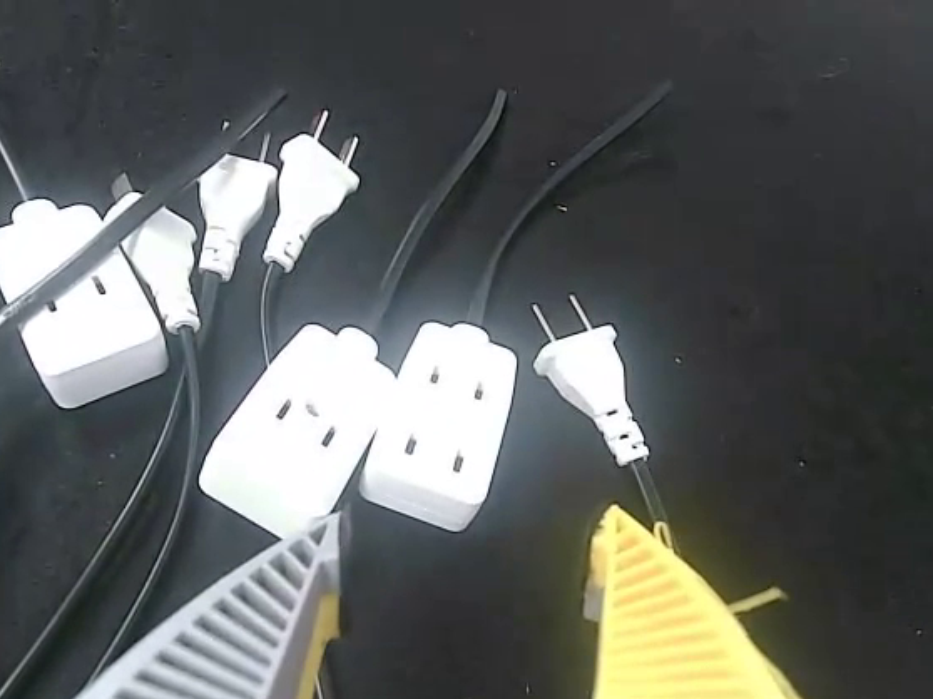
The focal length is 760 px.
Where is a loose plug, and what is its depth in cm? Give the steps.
Pixel: (584, 377)
Edge pixels: (557, 392), (625, 373)
Apparent size = sqrt((625 - 557)^2 + (392 - 373)^2) = 71 px
Actual size ≈ 2.0 cm
Depth = focal length * actual size / apparent size = 760 * 2.0 / 71 = 21.4 cm
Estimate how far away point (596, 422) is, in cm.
21.2
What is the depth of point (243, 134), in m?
0.232
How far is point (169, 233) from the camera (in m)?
0.211
